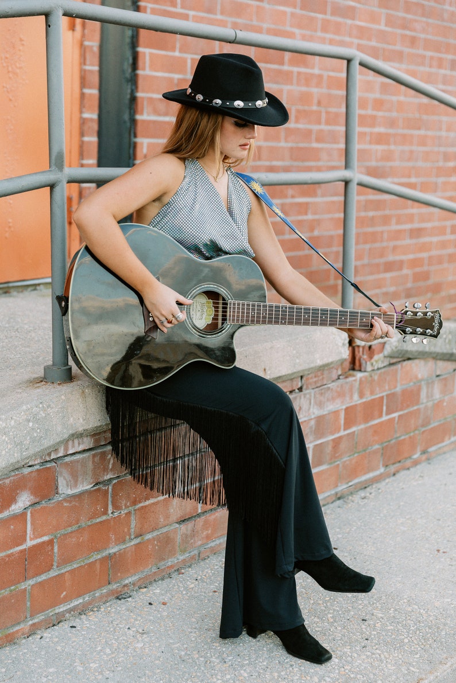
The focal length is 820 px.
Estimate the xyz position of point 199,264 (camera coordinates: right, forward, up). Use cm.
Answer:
(-8, 233, 22)

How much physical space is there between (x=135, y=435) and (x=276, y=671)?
2.55ft

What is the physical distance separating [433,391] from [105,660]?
7.56ft

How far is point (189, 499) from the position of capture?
101 inches

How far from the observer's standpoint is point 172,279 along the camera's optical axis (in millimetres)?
2281

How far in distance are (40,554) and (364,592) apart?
987mm

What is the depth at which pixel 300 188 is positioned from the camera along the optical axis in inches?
164

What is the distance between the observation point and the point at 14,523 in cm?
223

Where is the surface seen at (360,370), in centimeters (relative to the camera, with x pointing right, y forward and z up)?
(57, 350, -12)

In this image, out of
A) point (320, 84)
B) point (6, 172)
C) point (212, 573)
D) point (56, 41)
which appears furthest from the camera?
point (320, 84)

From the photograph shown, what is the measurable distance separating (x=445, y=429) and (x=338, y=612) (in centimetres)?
181

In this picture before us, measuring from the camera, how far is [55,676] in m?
2.14

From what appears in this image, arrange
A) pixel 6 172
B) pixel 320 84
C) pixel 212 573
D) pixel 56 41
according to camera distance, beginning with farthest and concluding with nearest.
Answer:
pixel 320 84, pixel 6 172, pixel 212 573, pixel 56 41

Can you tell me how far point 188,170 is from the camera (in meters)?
2.43

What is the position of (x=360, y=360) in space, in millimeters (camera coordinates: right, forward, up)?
(565, 3484, -83)

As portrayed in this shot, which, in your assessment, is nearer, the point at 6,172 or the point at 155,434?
the point at 155,434

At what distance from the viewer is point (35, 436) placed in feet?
7.23

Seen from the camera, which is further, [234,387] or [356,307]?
[356,307]

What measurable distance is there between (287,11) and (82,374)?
2.37 m

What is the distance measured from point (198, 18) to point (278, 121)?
149 centimetres

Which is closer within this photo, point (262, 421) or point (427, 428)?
point (262, 421)

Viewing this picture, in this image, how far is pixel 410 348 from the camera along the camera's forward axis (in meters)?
3.72

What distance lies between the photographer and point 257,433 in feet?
7.41
